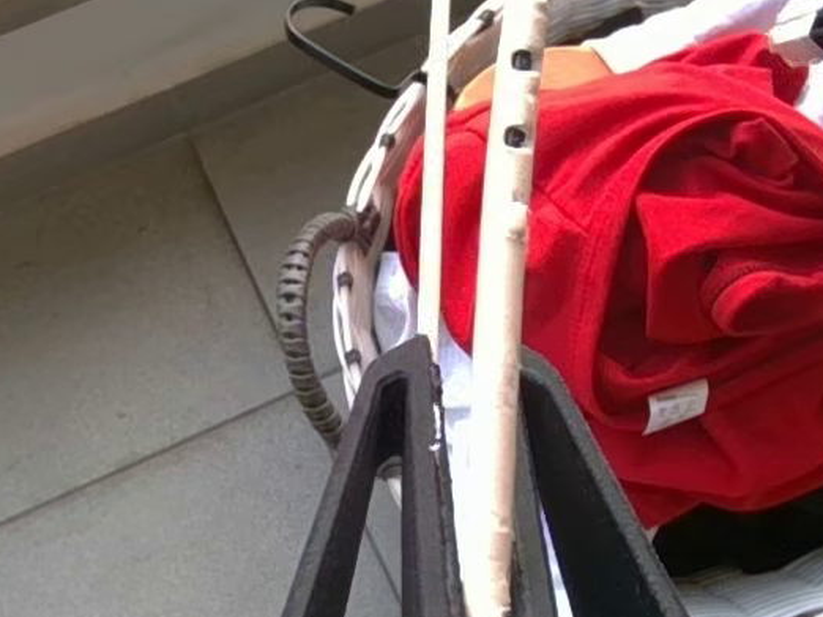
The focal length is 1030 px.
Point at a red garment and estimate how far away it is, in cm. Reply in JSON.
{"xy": [732, 232], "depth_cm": 44.9}
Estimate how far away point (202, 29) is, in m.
0.743
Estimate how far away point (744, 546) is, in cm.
56.5
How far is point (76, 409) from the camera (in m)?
0.845
